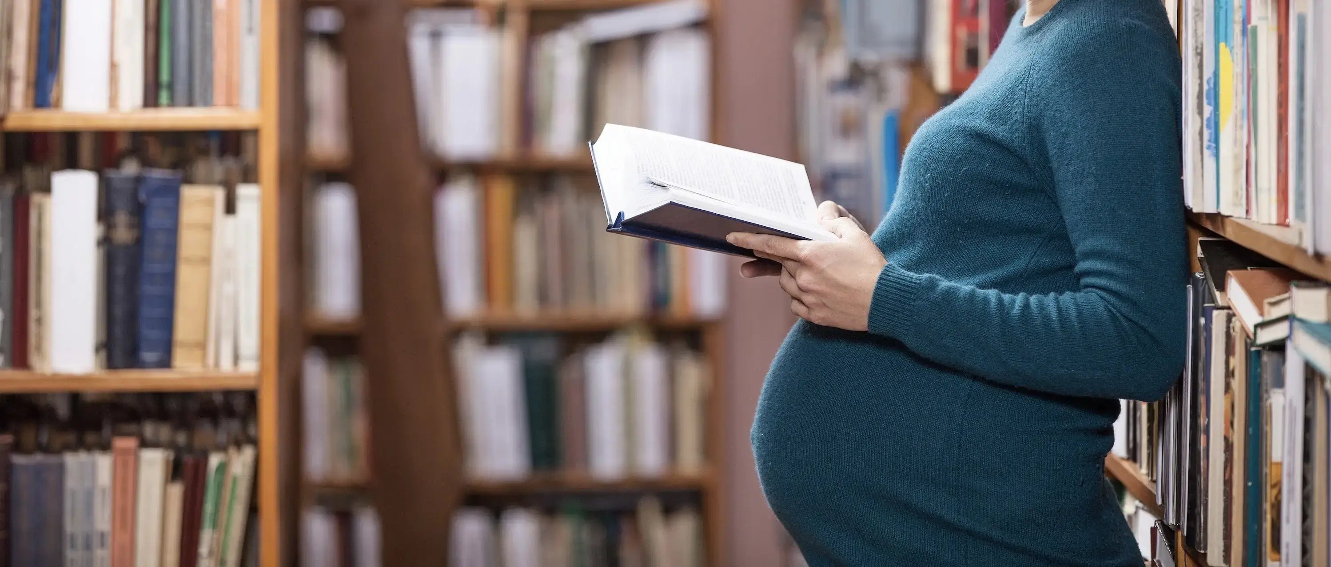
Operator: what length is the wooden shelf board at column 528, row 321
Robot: Maybe 0.75m.
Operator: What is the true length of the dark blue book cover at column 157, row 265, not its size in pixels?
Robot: I make the dark blue book cover at column 157, row 265 about 0.24m.
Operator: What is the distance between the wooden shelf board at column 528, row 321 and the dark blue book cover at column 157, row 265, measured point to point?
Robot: That's roughly 1.01m.
